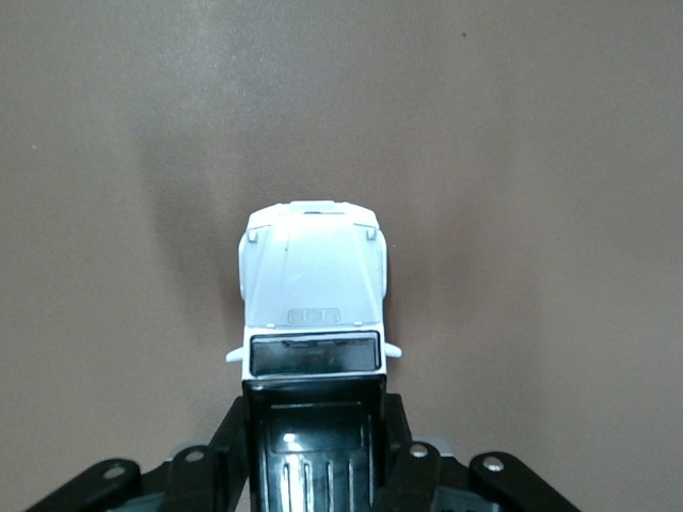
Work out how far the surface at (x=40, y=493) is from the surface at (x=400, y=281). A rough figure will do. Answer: 7 in
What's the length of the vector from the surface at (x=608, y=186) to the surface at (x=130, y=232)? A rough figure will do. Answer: 8 in
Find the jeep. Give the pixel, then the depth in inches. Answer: (x=313, y=288), 5 in
